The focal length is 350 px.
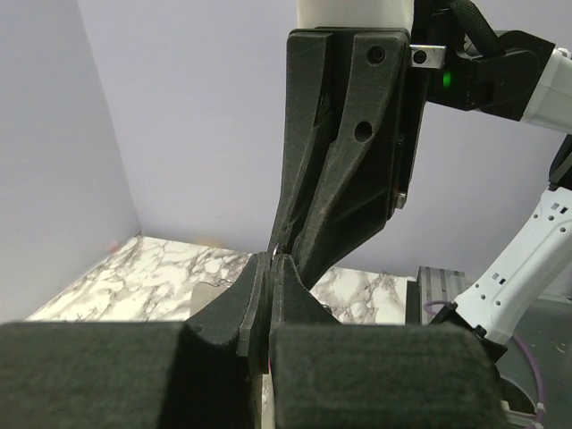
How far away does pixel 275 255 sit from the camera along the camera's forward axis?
15.8 centimetres

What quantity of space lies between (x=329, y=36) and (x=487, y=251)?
2.294 ft

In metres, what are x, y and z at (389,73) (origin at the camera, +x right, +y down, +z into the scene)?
(0.043, -0.063, 0.151)

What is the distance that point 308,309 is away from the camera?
0.291ft

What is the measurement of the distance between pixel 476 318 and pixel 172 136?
707 mm

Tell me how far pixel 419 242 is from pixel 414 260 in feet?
0.155

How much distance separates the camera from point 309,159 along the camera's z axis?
166 millimetres

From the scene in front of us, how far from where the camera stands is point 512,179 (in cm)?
64.1

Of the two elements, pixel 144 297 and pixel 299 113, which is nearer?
pixel 299 113

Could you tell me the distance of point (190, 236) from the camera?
0.943m

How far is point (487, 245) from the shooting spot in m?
0.713

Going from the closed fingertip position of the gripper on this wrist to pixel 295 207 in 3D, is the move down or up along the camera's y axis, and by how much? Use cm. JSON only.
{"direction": "up", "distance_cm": 2.4}

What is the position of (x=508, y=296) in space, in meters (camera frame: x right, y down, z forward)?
(0.260, 0.092, 0.412)

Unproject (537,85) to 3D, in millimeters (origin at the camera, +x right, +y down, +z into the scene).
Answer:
(192, -103, 267)

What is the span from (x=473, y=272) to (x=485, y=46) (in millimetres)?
624

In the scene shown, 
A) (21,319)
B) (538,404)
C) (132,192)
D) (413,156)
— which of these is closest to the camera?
(413,156)

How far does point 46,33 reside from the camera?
2.177ft

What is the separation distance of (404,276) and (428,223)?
0.145m

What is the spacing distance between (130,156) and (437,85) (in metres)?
0.807

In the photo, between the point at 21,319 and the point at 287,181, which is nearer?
the point at 287,181

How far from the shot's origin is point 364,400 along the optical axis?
0.098 feet

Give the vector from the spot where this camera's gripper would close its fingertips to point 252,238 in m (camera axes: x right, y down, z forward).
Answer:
(-0.085, 0.030, 0.734)

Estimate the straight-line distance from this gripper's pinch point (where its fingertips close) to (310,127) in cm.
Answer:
6.7

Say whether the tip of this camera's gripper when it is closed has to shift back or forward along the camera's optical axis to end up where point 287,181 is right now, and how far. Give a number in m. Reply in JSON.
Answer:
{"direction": "forward", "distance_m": 0.019}

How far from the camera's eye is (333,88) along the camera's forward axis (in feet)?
0.567

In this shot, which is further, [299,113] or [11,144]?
[11,144]

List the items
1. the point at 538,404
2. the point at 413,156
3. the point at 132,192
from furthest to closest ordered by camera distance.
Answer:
the point at 132,192 → the point at 538,404 → the point at 413,156
